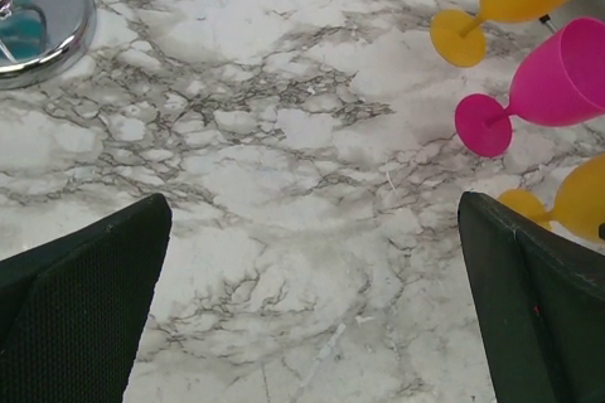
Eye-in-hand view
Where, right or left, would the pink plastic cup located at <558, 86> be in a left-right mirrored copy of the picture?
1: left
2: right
1
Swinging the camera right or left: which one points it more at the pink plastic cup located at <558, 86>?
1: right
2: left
1
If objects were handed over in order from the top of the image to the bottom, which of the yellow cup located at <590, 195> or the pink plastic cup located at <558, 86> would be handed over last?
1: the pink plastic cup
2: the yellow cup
2
